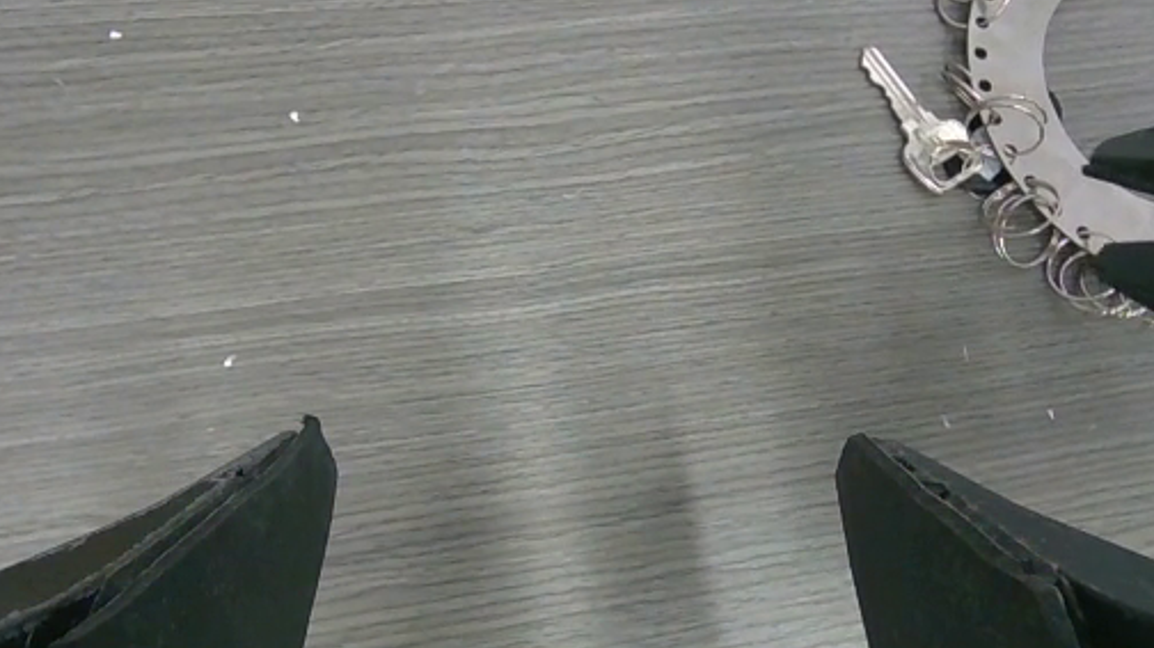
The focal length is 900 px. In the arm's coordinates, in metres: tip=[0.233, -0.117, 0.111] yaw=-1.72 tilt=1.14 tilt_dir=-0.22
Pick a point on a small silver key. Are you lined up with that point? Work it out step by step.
Small silver key: at (937, 143)
Where the gripper would land if lowered vertically: (543, 511)
Error right in the image ~ 0.120 m
Error up in the image ~ 0.114 m
Image right, in the arm's axes = (cos(yaw), sin(yaw)) = (cos(-1.72), sin(-1.72)) = (-0.149, -0.989)
Image up, in the arm's axes = (-sin(yaw), cos(yaw)) = (0.989, -0.149)
Move = error right * image right + error up * image up = 0.120 * (-0.149, -0.989) + 0.114 * (0.989, -0.149) = (0.095, -0.136) m
Target = tip + move = (0.233, -0.117) + (0.095, -0.136) = (0.328, -0.253) m
Length of the move = sqrt(0.095**2 + (-0.136)**2) = 0.166 m
Lined up (within 0.02 m)? 0.166 >= 0.02, so no
